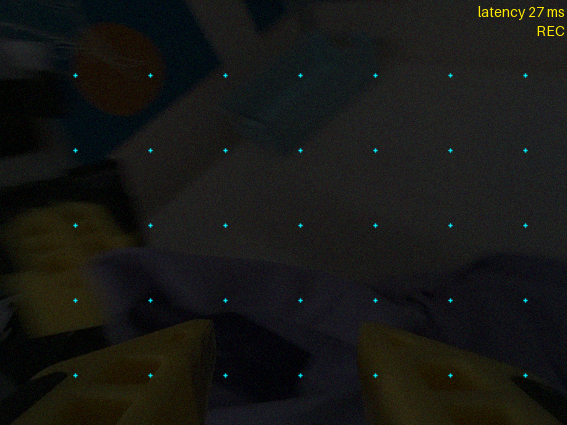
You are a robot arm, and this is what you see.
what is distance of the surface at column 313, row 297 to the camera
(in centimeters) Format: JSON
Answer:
{"estimate_cm": 16.5}
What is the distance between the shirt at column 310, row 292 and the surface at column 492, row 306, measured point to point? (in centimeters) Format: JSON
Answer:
{"estimate_cm": 20.7}
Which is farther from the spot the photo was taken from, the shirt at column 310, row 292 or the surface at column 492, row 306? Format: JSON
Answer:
{"estimate": "surface at column 492, row 306"}
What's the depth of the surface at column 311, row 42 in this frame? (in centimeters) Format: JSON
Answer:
{"estimate_cm": 79.8}
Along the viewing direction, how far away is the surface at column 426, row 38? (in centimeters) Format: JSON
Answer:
{"estimate_cm": 63.6}
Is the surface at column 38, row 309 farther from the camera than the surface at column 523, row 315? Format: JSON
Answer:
{"estimate": false}
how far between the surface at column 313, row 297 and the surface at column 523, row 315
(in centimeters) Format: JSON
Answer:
{"estimate_cm": 22.0}
